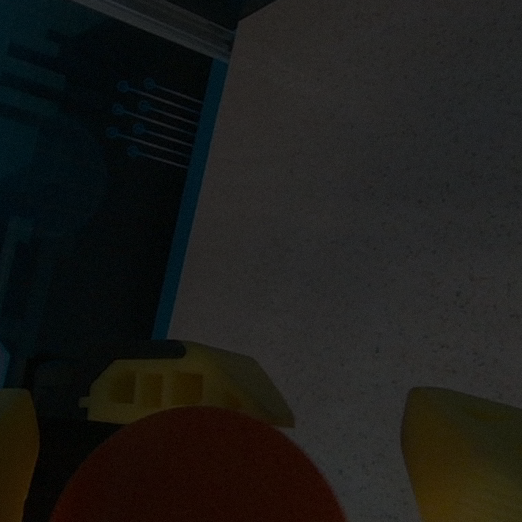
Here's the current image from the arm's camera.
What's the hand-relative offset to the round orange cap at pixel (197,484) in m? left by 0.003, down by 0.004, back by 0.010
